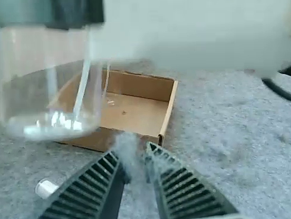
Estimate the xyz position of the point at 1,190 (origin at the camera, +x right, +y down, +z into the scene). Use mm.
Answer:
(-147, 82, 272)

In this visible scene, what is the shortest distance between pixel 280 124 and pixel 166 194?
39.5 centimetres

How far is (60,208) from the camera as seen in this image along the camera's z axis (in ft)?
0.289

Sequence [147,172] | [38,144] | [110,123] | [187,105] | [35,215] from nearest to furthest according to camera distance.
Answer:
[35,215] → [147,172] → [38,144] → [110,123] → [187,105]

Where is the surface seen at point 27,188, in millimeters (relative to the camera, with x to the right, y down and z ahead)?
(-122, 81, 278)

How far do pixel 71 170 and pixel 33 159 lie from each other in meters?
0.051

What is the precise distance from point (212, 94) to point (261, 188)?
0.775 feet

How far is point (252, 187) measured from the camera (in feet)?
1.009

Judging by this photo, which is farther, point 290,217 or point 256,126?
point 256,126

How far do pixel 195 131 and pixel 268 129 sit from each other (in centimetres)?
11.7

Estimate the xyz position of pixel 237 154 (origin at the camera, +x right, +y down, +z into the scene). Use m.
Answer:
(0.121, 0.059, 0.358)

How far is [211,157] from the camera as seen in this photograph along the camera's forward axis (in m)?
0.347

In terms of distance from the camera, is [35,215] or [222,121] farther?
[222,121]

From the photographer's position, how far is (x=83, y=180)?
104 mm

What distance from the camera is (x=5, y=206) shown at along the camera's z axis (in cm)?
25.6

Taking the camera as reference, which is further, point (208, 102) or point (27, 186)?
point (208, 102)

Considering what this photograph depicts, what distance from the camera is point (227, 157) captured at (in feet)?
1.149

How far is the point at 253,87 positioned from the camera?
558 mm

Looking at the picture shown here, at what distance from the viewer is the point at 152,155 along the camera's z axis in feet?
0.386

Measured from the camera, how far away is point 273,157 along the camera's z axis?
358 millimetres

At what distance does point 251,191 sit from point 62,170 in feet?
0.694

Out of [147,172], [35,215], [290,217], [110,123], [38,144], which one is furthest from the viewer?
[110,123]

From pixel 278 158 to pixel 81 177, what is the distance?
0.323m
